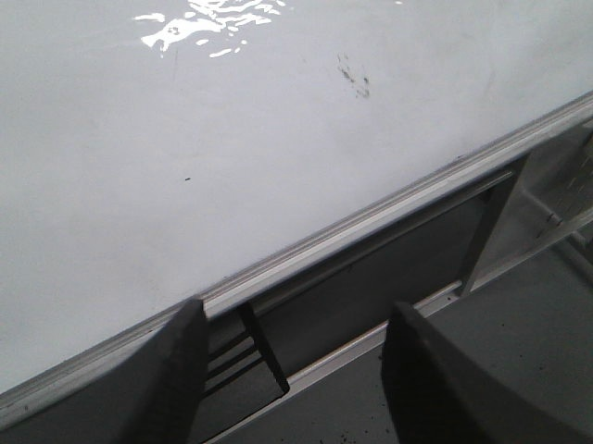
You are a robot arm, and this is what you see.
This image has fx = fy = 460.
Going by depth from the camera, is pixel <476, 91> the nearer one relative to pixel <22, 139>?
Answer: No
please estimate depth for pixel <258, 208>
In mm, please. Tell me briefly.
Answer: Approximately 275 mm.
Report the depth value at pixel <377, 394>. In mm, please. Tell me briefly.
Answer: Close to 1039 mm.
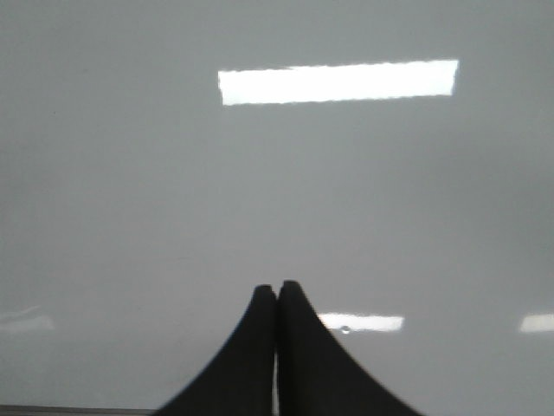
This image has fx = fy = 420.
please estimate depth for pixel <185, 294>
In mm, please. Tell me briefly.
Answer: Approximately 274 mm.
Report the depth value at pixel <90, 269>. In mm, please. Tell me briefly.
Answer: Close to 281 mm.
